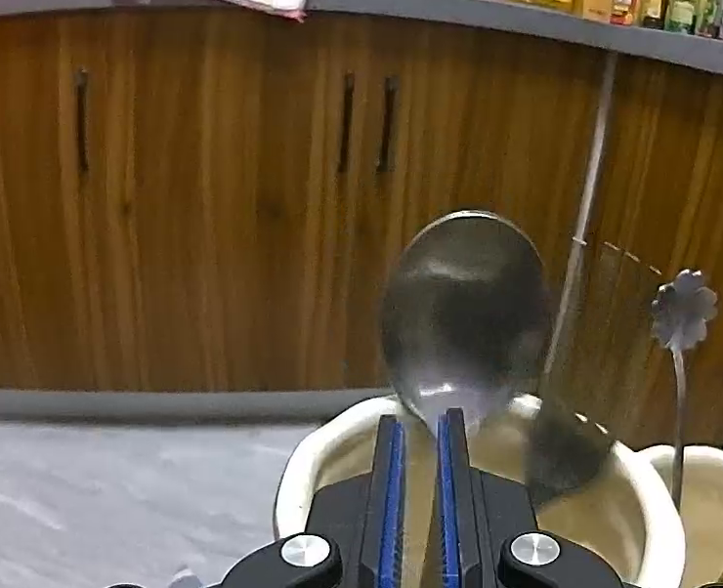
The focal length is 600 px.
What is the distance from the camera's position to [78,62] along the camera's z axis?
76.4cm

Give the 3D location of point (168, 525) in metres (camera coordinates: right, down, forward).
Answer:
(-0.318, 0.370, 0.888)

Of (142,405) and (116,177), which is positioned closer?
(116,177)

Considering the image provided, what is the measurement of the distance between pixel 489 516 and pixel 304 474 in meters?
0.051

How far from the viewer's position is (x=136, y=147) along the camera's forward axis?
0.840 m

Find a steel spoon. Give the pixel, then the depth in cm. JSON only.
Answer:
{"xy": [464, 315], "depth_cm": 13.6}

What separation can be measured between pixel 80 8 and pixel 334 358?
0.720 m

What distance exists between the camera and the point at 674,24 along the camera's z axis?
1.062m

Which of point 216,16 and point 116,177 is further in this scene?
point 116,177

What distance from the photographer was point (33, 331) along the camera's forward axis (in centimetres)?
94.2

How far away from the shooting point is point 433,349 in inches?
5.35

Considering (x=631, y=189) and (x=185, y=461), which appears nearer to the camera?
(x=631, y=189)

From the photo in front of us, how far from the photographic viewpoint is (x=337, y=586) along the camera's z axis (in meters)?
0.076

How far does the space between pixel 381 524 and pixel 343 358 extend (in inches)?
39.08

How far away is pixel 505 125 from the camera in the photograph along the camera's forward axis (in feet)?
3.018

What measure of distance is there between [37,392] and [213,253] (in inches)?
17.66

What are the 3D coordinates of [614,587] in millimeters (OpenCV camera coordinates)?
(31, 38, 66)

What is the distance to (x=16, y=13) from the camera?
0.695m

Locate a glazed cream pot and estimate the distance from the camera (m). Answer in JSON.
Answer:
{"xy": [633, 530], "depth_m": 0.113}
